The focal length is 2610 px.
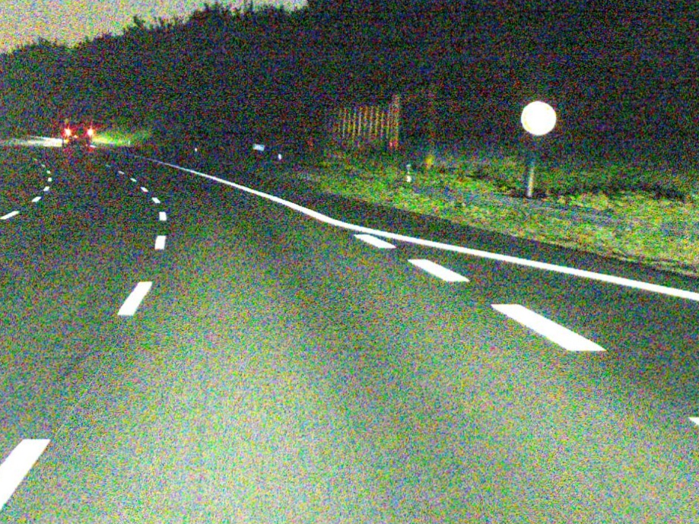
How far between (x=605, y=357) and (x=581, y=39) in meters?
50.5

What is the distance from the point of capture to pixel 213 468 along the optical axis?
12.8m

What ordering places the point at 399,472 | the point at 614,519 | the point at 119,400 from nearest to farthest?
1. the point at 614,519
2. the point at 399,472
3. the point at 119,400

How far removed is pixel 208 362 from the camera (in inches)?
751

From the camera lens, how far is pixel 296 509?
11210 millimetres

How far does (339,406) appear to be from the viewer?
15904 mm

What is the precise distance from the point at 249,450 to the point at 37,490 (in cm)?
191

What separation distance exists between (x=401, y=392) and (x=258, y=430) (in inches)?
102

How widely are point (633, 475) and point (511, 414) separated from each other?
269cm

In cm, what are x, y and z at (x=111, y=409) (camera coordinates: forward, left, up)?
(1551, 142, -87)

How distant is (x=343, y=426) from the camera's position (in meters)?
14.7

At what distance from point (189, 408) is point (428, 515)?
189 inches

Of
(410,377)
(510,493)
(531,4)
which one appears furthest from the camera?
(531,4)

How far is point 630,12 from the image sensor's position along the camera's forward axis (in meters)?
60.1

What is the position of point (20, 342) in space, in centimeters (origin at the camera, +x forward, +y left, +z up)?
(2074, 262, -64)

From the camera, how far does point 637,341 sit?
21408 mm

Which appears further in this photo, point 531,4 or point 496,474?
point 531,4

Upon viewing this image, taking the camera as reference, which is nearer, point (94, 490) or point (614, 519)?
point (614, 519)

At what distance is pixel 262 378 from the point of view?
17.8m

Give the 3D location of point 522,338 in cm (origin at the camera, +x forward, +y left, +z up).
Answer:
(2182, -144, -63)

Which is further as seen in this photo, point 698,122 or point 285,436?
point 698,122

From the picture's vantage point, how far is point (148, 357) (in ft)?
63.3

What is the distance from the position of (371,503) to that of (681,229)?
33.0 metres
